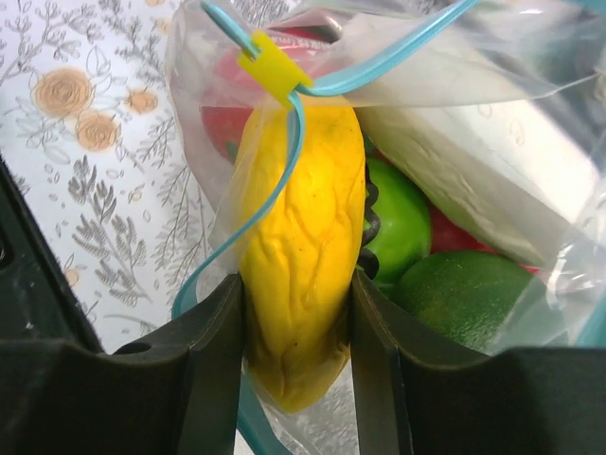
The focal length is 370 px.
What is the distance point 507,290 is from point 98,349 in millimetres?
230

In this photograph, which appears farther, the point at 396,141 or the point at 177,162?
the point at 177,162

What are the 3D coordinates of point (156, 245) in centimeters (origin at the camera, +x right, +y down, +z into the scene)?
(-9.8, 0.9, 24.7)

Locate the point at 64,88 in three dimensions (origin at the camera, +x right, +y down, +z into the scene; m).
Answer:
(-0.174, -0.104, 0.268)

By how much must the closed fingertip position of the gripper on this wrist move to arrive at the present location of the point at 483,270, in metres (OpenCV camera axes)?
(0.080, -0.002, 0.013)

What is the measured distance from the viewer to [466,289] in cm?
15.6

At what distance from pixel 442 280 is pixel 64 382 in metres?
0.151

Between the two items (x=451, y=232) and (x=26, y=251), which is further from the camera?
(x=26, y=251)

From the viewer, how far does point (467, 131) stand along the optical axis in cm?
15.3

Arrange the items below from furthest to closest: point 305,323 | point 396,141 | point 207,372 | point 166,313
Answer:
1. point 166,313
2. point 396,141
3. point 305,323
4. point 207,372

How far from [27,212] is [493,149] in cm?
28.0

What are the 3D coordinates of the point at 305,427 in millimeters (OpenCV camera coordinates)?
(1, 121, 229)

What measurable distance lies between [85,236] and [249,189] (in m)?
0.176

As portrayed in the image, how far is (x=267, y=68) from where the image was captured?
0.348 ft

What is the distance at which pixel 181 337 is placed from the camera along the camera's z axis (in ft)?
0.265

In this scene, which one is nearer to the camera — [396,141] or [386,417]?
[386,417]

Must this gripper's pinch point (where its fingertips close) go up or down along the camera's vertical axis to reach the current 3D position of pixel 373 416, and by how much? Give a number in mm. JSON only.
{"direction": "down", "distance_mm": 31}

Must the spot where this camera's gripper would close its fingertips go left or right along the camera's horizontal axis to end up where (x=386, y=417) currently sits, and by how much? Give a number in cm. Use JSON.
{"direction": "right", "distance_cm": 2.0}

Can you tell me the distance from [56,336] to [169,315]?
0.227 feet

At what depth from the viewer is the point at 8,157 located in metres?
0.251

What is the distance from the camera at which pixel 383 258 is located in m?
0.177

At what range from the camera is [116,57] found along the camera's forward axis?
27.9cm

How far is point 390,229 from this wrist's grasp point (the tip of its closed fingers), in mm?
56

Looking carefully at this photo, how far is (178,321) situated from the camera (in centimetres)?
9.1

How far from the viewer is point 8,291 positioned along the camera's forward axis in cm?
23.3

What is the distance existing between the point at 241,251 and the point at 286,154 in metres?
0.034

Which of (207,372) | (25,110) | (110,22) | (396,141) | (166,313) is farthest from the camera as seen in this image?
(110,22)
